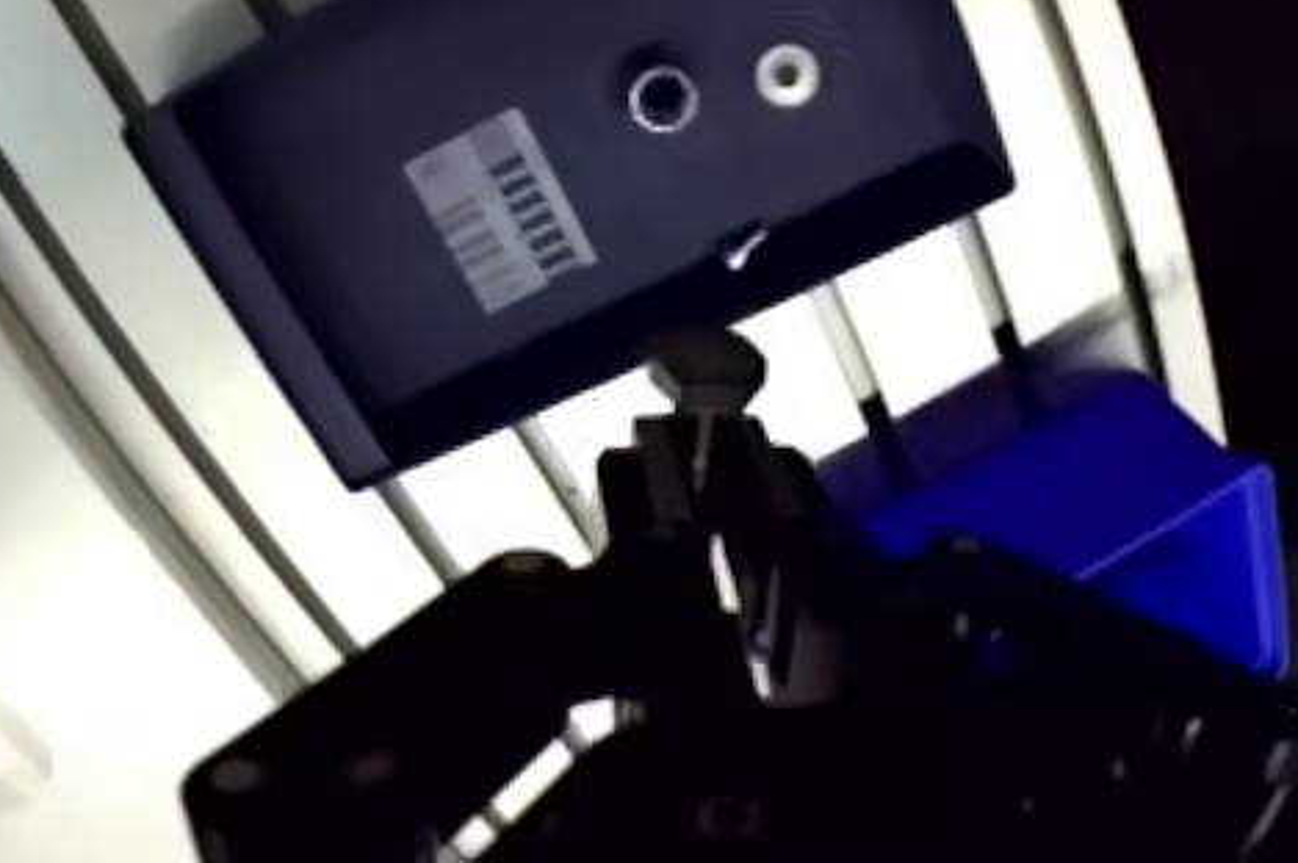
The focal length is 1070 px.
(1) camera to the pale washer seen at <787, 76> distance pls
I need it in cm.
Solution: It's roughly 27.8 cm from the lens.
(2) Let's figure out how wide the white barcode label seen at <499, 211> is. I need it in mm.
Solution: Something like 37 mm.
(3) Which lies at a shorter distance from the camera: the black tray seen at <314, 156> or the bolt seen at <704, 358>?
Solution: The bolt, I think.
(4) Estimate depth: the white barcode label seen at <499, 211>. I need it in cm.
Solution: 29.5 cm from the camera.
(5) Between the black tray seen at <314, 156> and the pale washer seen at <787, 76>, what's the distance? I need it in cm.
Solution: Estimated: 13.3 cm.
